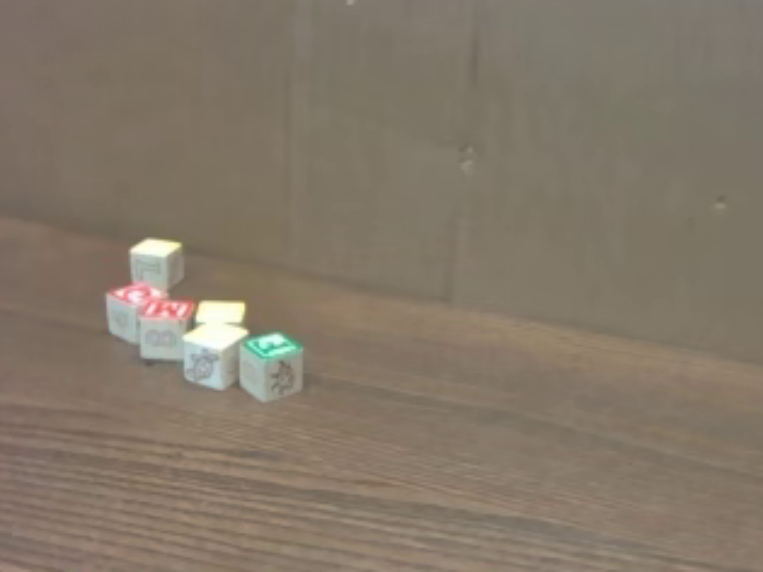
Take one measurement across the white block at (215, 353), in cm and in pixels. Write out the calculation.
True size ≈ 3.9 cm
Opposite edges: (215, 325), (215, 389)
Apparent size = 389 − 325 = 64 px
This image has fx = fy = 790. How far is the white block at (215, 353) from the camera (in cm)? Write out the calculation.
Distance = focal length × true size ÷ apparent size = 790 × 3.9 ÷ 64 = 48.1 cm
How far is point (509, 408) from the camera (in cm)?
50.8
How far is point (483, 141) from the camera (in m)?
0.60
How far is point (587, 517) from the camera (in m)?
0.42
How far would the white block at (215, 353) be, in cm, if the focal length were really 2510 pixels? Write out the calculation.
Distance = focal length × true size ÷ apparent size = 2510 × 3.9 ÷ 64 = 153.0 cm
